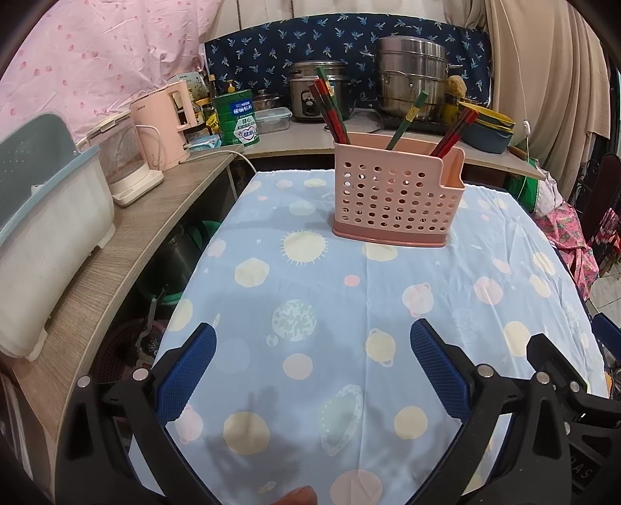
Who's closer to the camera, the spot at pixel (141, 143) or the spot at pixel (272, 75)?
spot at pixel (141, 143)
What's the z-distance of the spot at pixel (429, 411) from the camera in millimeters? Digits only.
173
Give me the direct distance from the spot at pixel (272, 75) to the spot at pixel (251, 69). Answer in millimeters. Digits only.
118
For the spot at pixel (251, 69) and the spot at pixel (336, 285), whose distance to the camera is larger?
spot at pixel (251, 69)
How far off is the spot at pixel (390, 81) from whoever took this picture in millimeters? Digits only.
643
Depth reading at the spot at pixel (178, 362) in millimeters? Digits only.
70
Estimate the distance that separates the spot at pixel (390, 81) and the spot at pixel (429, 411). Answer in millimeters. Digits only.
897
